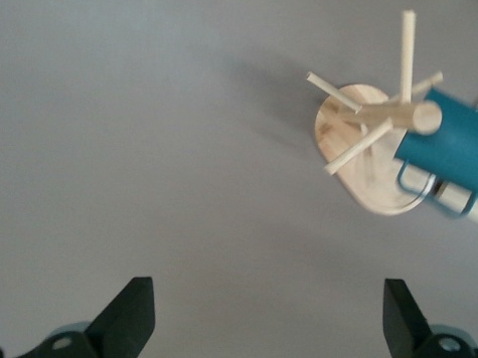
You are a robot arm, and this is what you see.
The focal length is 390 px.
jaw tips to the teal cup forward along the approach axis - 185 millimetres.
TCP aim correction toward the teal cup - 169 millimetres right, 46 millimetres up.
